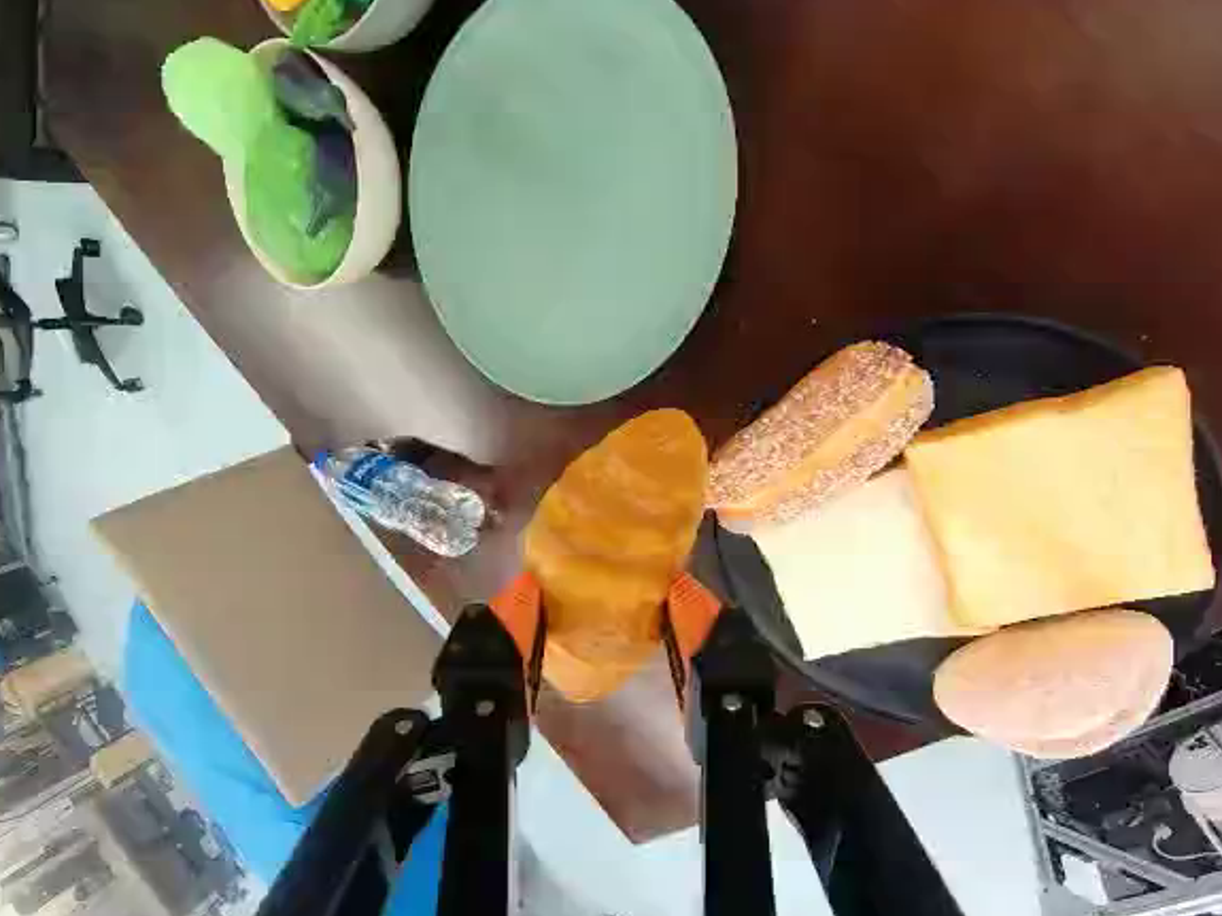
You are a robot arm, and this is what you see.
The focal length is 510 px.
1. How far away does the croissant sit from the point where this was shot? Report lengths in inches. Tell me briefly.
Around 6.5 in.
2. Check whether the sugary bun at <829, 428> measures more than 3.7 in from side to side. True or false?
False.
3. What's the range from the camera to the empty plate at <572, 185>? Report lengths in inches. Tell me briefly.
Roughly 13.5 in from the viewpoint.
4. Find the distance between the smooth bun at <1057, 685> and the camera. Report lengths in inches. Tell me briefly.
Somewhere near 10.0 in.
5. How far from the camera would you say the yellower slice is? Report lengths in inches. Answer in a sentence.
The camera is 9.7 in from the yellower slice.
